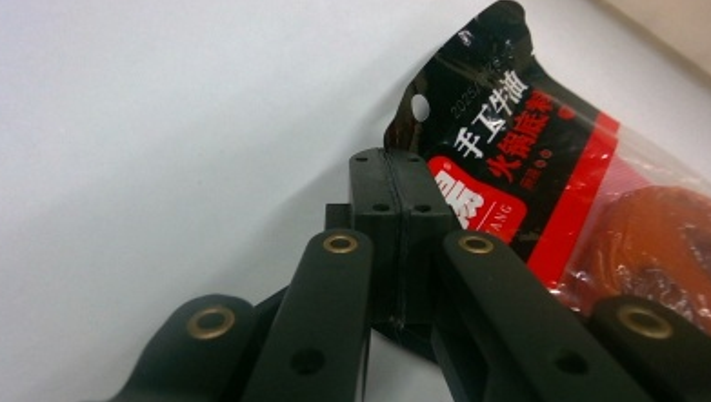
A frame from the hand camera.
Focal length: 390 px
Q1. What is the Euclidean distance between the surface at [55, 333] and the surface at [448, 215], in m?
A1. about 0.089 metres

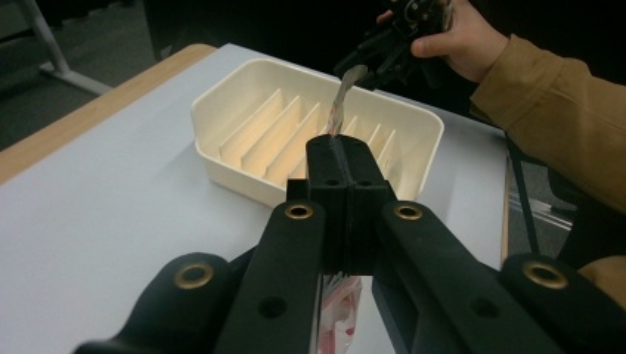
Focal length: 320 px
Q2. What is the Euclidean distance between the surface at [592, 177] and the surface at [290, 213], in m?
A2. about 0.451 metres

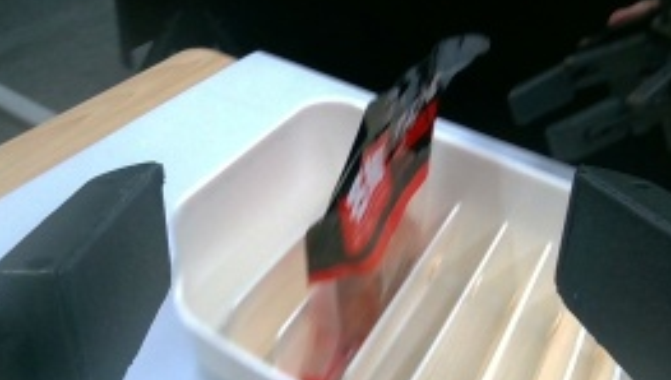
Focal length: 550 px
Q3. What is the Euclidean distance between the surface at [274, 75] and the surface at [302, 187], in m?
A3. about 0.239 metres

